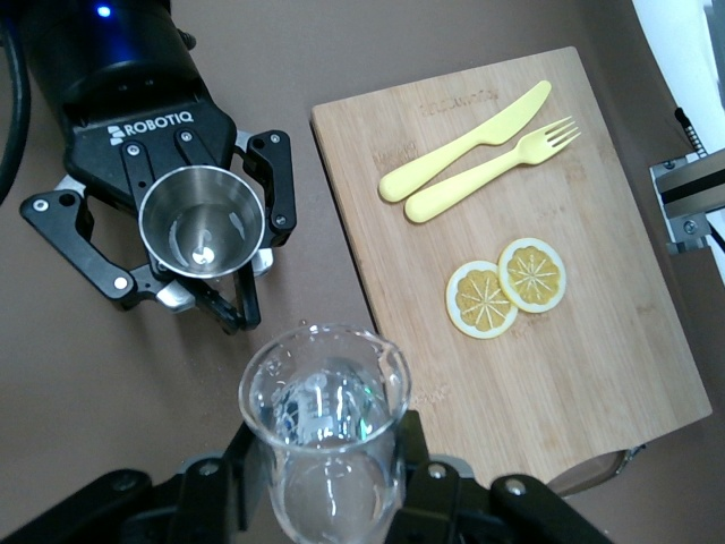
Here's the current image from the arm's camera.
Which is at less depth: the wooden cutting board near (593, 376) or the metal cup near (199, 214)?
the metal cup
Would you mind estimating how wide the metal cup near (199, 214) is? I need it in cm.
4.9 cm
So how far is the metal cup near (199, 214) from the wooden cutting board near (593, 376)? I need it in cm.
30.9 cm
